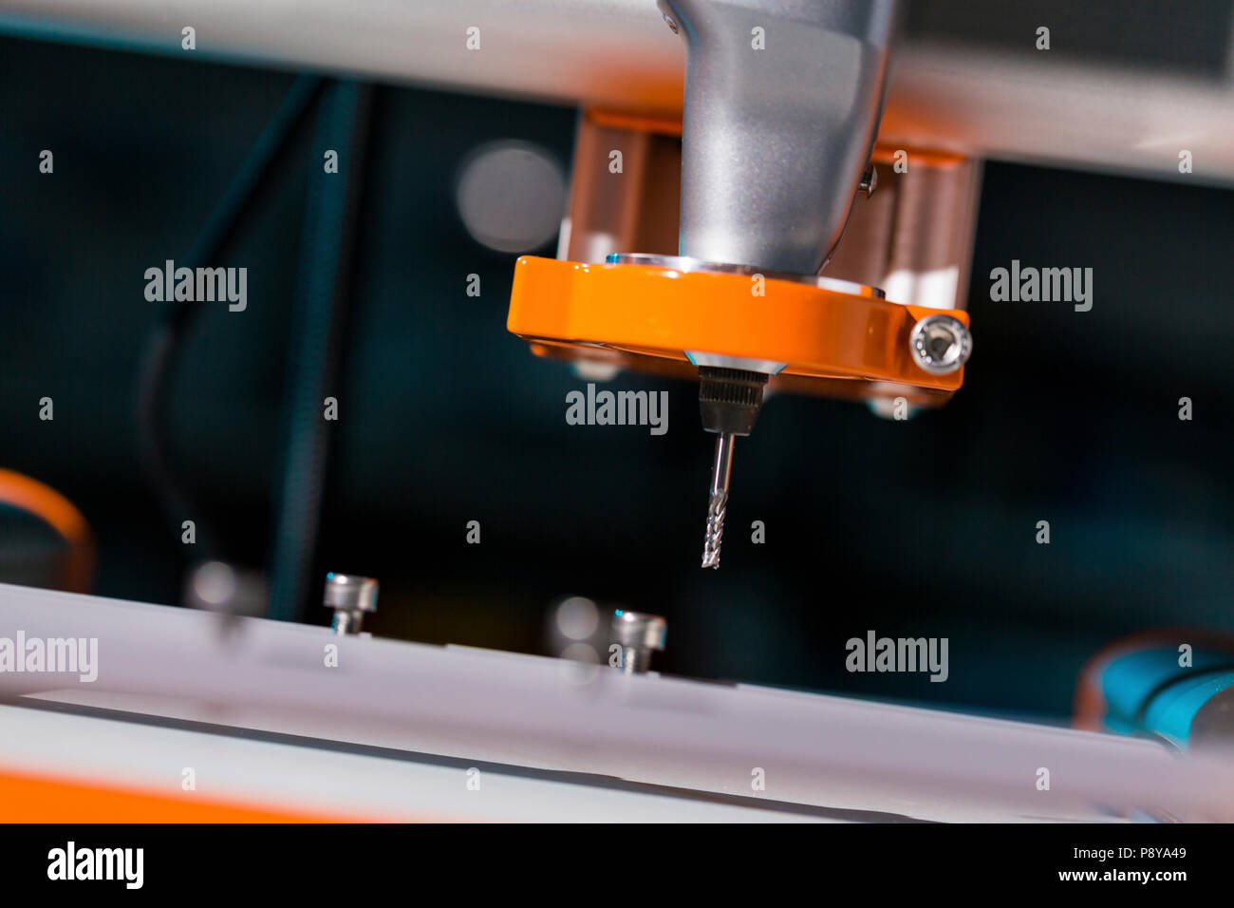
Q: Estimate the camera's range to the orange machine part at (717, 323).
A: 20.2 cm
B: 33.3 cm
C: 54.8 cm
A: A
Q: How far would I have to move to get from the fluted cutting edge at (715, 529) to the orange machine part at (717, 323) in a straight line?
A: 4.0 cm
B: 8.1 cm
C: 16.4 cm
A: A
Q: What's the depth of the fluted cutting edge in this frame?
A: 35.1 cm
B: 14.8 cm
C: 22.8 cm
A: C
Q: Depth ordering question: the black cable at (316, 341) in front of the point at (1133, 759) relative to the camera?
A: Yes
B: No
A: B
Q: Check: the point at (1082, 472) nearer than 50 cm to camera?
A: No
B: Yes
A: B
